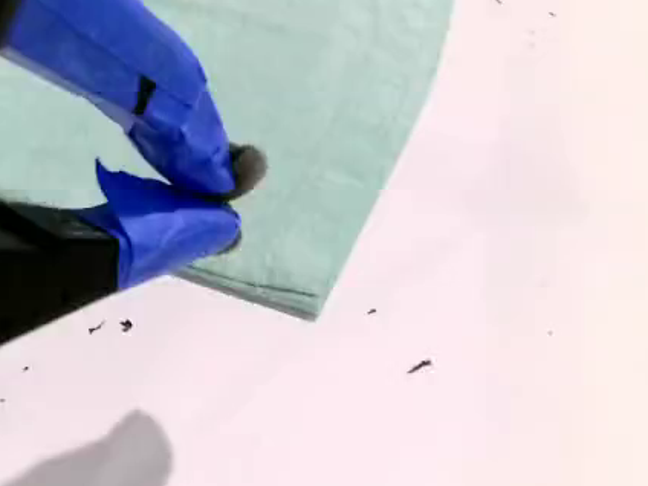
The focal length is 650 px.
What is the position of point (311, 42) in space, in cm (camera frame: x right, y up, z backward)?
(-0.5, 7.8, -22.9)

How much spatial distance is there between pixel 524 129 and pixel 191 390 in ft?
0.467

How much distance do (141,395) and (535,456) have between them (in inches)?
3.16

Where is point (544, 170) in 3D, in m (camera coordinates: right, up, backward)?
(0.066, 0.024, -0.202)

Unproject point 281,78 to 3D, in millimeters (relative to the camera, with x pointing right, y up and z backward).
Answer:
(-14, 59, -212)

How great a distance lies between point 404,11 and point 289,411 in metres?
0.185

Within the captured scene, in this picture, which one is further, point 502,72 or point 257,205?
point 502,72

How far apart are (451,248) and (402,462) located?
6.4 centimetres

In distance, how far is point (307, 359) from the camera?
0.470ft

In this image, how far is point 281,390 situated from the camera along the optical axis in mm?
138

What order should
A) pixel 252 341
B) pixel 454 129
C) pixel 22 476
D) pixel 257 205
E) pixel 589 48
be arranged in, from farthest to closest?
pixel 589 48 → pixel 454 129 → pixel 257 205 → pixel 252 341 → pixel 22 476

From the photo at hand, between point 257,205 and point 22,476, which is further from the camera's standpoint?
point 257,205

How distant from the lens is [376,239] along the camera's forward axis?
0.560ft

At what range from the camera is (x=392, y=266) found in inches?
6.51

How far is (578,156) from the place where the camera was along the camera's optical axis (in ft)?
0.685

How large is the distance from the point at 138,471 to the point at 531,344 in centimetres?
9.1

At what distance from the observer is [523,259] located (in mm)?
175

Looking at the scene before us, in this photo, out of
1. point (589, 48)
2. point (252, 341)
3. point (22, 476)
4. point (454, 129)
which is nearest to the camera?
point (22, 476)

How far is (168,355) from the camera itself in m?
0.139

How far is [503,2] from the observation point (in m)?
0.272

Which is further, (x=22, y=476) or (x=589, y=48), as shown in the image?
(x=589, y=48)

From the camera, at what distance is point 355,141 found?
0.196 metres
